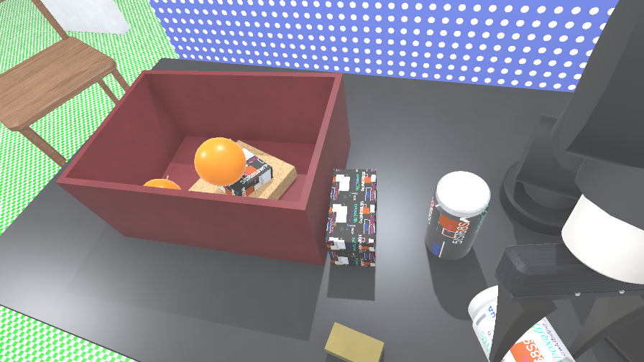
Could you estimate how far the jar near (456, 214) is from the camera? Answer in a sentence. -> From the look of it, the jar near (456, 214) is 43.0 centimeters from the camera.
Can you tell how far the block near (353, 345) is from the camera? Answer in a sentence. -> The block near (353, 345) appears at a camera distance of 45.7 centimeters.
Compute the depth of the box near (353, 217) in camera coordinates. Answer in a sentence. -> In this image, the depth of the box near (353, 217) is roughly 50.3 centimeters.
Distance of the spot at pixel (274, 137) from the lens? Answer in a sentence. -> Relative to the camera, the spot at pixel (274, 137) sits at a depth of 71.8 centimeters.
